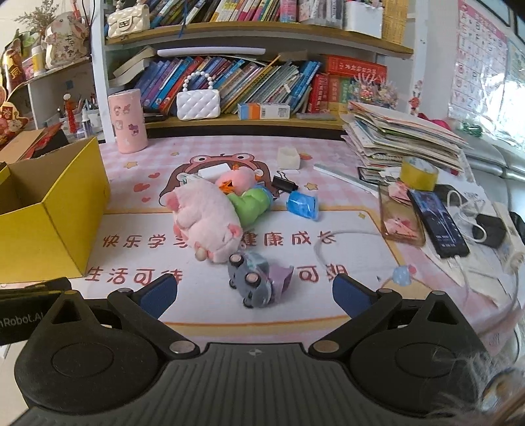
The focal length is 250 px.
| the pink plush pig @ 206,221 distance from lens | 28.0 cm. |
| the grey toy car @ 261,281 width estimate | 6.3 cm. |
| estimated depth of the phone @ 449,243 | 30.2 cm. |
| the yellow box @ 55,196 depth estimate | 21.9 cm. |
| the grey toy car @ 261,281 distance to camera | 23.3 cm. |
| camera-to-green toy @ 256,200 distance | 34.8 cm. |
